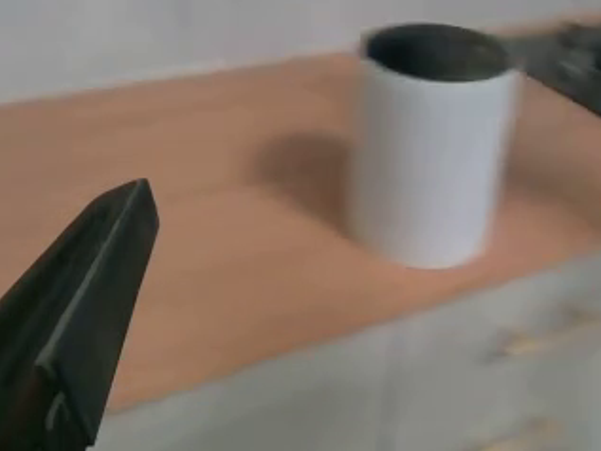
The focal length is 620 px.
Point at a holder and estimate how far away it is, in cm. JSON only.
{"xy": [433, 152], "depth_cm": 53.4}
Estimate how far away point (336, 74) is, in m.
0.976
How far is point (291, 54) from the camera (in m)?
1.061
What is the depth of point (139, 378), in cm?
49.1
